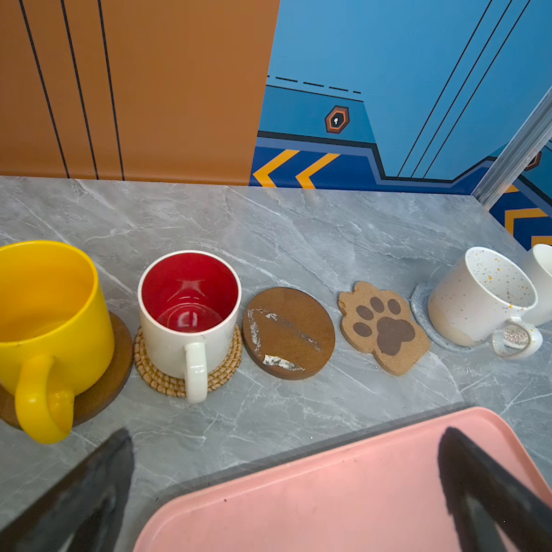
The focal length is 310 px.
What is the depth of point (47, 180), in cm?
42.2
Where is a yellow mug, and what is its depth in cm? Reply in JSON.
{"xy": [23, 303], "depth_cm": 24.3}
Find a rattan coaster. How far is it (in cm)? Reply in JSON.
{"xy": [170, 386], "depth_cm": 28.8}
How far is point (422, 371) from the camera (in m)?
0.38
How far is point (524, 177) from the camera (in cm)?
69.6
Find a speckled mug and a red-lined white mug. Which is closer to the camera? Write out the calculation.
Speckled mug: pixel (480, 300), depth ≈ 35.0 cm
Red-lined white mug: pixel (188, 286), depth ≈ 30.2 cm
Depths: 30.2 < 35.0
Answer: red-lined white mug
